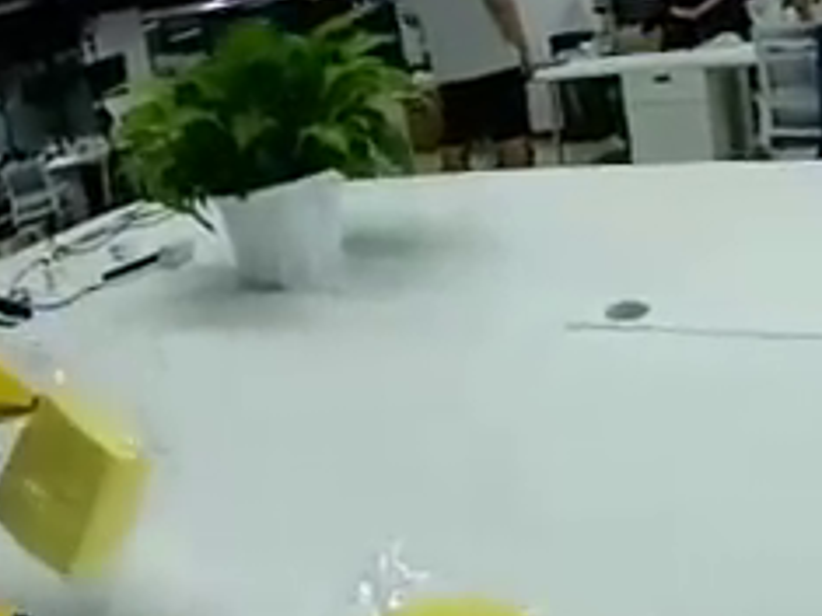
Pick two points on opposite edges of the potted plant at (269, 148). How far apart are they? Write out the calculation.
Actual span ≈ 27.3 cm
Edge pixels: (217, 210), (365, 38)
Span in the image = √((365 - 217)² + (210 - 38)²) = 227 px
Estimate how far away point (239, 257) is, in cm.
88.5
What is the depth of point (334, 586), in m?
0.363
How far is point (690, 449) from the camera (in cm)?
42.3
